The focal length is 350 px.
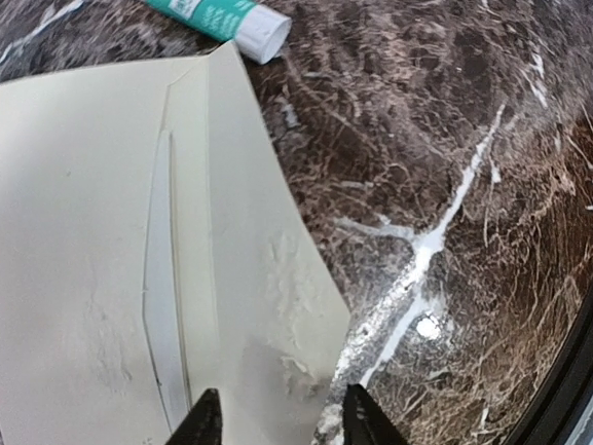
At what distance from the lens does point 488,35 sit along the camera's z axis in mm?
177

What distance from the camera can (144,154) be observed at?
132 mm

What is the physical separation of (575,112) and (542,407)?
0.618 ft

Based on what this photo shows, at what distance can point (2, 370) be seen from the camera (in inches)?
4.24

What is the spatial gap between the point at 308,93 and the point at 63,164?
11.2 cm

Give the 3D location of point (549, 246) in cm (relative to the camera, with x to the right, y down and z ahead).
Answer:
(14.0, 1.4, 16.1)

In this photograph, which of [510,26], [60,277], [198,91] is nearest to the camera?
[60,277]

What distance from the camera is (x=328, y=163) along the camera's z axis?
145 mm

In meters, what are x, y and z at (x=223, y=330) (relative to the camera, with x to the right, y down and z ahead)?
(-0.028, 0.041, 0.129)

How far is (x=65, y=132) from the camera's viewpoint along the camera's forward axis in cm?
12.7

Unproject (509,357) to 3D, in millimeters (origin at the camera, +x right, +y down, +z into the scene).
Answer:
(108, 68, 148)

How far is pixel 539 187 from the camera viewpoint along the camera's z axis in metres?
0.165

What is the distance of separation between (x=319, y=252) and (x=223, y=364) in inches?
2.27

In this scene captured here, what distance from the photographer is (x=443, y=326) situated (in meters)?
0.144

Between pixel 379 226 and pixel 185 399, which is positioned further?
pixel 379 226

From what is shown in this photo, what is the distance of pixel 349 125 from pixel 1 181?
6.33 inches

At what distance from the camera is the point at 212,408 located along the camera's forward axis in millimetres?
86

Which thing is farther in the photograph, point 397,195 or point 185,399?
point 397,195

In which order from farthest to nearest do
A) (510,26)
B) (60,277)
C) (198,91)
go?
(510,26)
(198,91)
(60,277)

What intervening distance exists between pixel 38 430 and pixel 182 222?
117 mm

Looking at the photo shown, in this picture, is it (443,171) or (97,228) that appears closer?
(97,228)

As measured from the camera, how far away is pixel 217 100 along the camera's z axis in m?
0.140

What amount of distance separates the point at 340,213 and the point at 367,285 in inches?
1.23
